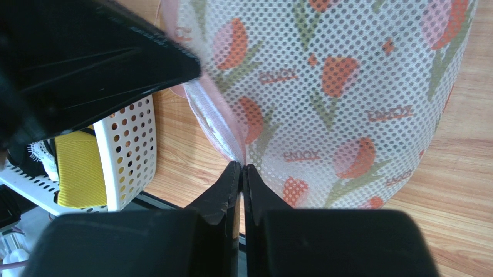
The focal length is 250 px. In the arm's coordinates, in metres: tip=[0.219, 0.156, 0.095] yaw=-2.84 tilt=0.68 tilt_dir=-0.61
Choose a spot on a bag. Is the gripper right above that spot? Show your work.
Bag: at (347, 86)
Where the gripper would land: (254, 155)
Offset right in the image ~ 0.050 m
Offset up in the image ~ 0.046 m
Image right, in the arm's axes = (cos(yaw), sin(yaw)) = (cos(-2.84), sin(-2.84)) = (-0.955, -0.297)
Image up, in the arm's axes = (-sin(yaw), cos(yaw)) = (0.297, -0.955)
Move = offset right * image right + offset up * image up = 0.050 * (-0.955, -0.297) + 0.046 * (0.297, -0.955) = (-0.034, -0.059) m
Goal = tip + move = (0.219, 0.156) + (-0.034, -0.059) = (0.185, 0.097) m
Length of the move = sqrt((-0.034)**2 + (-0.059)**2) = 0.068 m
Lined up (within 0.02 m)? 0.068 >= 0.02, so no
